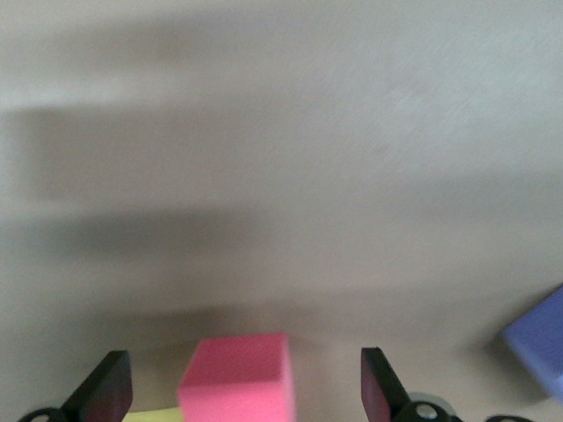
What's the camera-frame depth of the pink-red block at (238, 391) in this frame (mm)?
209 millimeters
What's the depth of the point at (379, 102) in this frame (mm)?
246 millimeters
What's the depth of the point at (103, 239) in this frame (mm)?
263 millimeters
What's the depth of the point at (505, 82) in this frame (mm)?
242 millimeters
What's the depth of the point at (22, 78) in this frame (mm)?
251 millimeters
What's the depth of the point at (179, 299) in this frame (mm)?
267 millimeters
